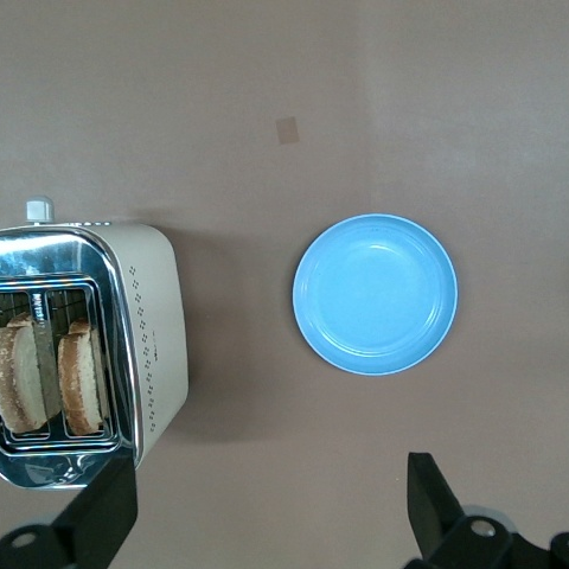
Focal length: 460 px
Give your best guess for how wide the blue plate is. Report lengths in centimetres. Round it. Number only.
20
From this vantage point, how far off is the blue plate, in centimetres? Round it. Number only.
57
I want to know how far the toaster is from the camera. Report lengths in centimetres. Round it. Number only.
40
